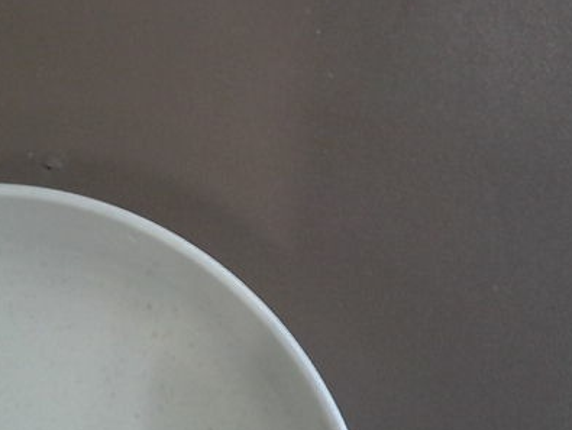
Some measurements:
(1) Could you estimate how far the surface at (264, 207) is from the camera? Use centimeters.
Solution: 18.2 cm
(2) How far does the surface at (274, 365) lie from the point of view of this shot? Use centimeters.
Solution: 17.0 cm
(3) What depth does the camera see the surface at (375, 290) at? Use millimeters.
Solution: 175 mm
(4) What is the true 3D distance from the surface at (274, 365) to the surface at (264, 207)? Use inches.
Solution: 1.7 in
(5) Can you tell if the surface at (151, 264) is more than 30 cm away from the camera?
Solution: no
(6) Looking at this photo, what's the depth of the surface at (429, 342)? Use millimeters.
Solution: 173 mm
